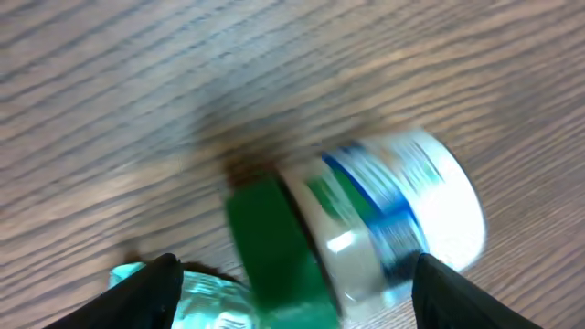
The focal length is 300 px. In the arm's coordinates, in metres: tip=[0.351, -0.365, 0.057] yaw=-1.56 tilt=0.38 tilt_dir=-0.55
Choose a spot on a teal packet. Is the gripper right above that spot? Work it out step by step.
Teal packet: pixel (206, 297)
Going straight down, the gripper lands at: (290, 270)
Error right in the image ≈ -0.031 m
Error up in the image ≈ -0.037 m
Image right, in the arm's axes = (cos(yaw), sin(yaw)) = (cos(-1.56), sin(-1.56)) = (0.011, -1.000)
Image up, in the arm's axes = (-sin(yaw), cos(yaw)) = (1.000, 0.011)
Move = error right * image right + error up * image up = -0.031 * (0.011, -1.000) + (-0.037) * (1.000, 0.011) = (-0.037, 0.031) m
Target = tip + move = (0.351, -0.365) + (-0.037, 0.031) = (0.314, -0.334) m
Length of the move = sqrt((-0.037)^2 + 0.031^2) = 0.048 m
Lined up (within 0.02 m)? 0.048 >= 0.02, so no
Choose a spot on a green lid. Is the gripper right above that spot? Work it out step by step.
Green lid: pixel (273, 256)
Going straight down, the gripper lands at: (290, 270)
Error right in the image ≈ -0.005 m
Error up in the image ≈ 0.004 m
Image right, in the arm's axes = (cos(yaw), sin(yaw)) = (cos(-1.56), sin(-1.56)) = (0.011, -1.000)
Image up, in the arm's axes = (-sin(yaw), cos(yaw)) = (1.000, 0.011)
Move = error right * image right + error up * image up = -0.005 * (0.011, -1.000) + 0.004 * (1.000, 0.011) = (0.004, 0.005) m
Target = tip + move = (0.351, -0.365) + (0.004, 0.005) = (0.355, -0.360) m
Length of the move = sqrt(0.004^2 + 0.005^2) = 0.006 m
Lined up (within 0.02 m)? 0.006 < 0.02, so yes
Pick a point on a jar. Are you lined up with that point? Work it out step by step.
Jar: pixel (384, 219)
Going straight down, the gripper lands at: (290, 270)
Error right in the image ≈ 0.031 m
Error up in the image ≈ 0.016 m
Image right, in the arm's axes = (cos(yaw), sin(yaw)) = (cos(-1.56), sin(-1.56)) = (0.011, -1.000)
Image up, in the arm's axes = (-sin(yaw), cos(yaw)) = (1.000, 0.011)
Move = error right * image right + error up * image up = 0.031 * (0.011, -1.000) + 0.016 * (1.000, 0.011) = (0.016, -0.031) m
Target = tip + move = (0.351, -0.365) + (0.016, -0.031) = (0.367, -0.396) m
Length of the move = sqrt(0.016^2 + (-0.031)^2) = 0.035 m
Lined up (within 0.02 m)? 0.035 >= 0.02, so no
